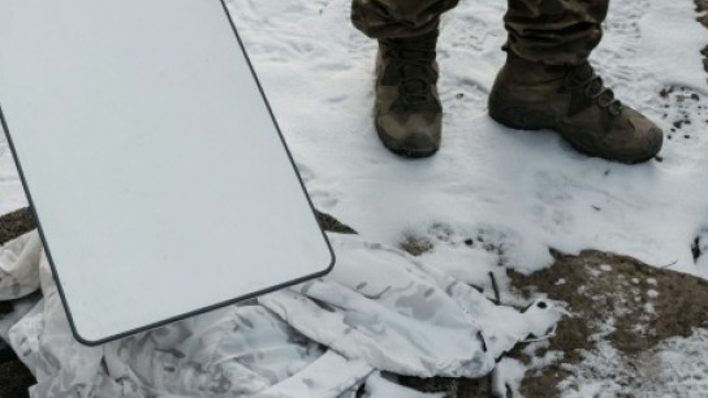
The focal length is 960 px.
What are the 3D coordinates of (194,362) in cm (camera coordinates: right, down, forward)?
(-33, 34, 195)

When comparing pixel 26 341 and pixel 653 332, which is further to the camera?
pixel 653 332

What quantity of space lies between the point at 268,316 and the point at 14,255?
2.10 ft

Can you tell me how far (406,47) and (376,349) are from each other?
102 centimetres

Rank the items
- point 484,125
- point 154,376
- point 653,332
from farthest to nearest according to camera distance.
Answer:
point 484,125 → point 653,332 → point 154,376

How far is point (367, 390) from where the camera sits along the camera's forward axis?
209 cm

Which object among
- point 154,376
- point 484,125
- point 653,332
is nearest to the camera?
point 154,376

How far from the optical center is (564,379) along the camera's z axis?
2345 millimetres

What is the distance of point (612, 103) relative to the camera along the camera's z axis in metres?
2.81

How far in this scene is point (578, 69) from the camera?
2.76m

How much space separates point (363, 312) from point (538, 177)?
865mm

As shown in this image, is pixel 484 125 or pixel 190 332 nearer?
pixel 190 332

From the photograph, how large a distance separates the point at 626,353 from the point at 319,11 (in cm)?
152

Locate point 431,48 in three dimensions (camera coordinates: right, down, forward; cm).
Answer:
(22, -43, 280)

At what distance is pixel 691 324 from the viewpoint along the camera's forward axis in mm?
2466

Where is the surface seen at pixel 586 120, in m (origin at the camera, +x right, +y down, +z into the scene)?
(0.65, -0.22, 2.80)

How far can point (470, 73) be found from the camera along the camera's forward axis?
308 centimetres

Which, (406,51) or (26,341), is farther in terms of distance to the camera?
(406,51)

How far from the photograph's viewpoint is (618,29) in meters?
3.23

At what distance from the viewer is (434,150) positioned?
280 cm

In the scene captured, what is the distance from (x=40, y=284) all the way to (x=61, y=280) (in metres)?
0.63

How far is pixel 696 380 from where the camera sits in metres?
2.36

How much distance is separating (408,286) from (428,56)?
853 mm
